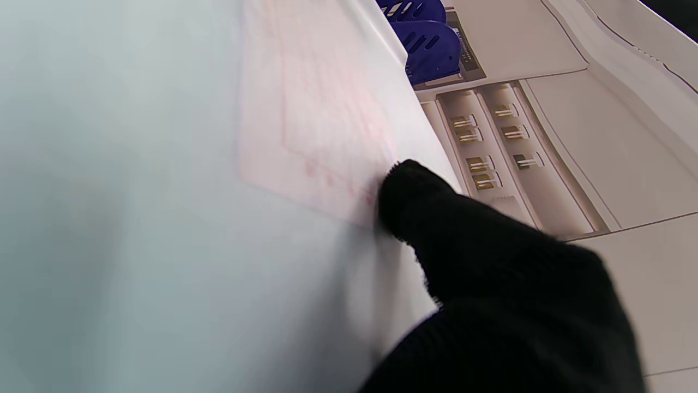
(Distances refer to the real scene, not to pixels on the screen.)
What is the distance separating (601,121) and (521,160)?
239 millimetres

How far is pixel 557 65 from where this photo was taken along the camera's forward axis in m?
0.87

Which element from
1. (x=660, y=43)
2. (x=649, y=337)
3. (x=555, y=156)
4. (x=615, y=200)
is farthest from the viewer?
(x=660, y=43)

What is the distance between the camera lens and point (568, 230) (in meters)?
0.58

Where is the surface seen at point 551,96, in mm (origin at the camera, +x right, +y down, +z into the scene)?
(560, -276, 814)

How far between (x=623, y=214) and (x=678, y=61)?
55.6 cm

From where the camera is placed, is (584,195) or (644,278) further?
(584,195)

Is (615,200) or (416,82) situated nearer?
(416,82)

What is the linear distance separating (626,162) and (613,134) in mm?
94

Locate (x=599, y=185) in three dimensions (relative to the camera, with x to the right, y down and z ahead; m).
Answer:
(0.531, -0.023, 0.623)

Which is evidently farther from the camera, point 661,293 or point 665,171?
point 665,171

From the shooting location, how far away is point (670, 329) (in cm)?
44.3

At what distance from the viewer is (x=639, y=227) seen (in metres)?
0.55

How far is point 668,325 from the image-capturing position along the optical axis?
447 millimetres

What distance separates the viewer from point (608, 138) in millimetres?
693

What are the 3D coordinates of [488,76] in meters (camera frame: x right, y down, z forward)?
(0.425, -0.360, 0.891)

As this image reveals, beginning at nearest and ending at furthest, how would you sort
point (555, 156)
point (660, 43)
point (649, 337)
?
point (649, 337)
point (555, 156)
point (660, 43)

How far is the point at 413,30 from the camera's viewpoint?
41.9 centimetres

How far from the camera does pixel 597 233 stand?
56.1cm

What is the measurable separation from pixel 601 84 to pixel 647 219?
0.43m

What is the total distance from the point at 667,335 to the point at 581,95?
0.61 metres

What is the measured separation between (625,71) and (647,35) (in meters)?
0.19

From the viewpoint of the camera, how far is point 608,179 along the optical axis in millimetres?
627
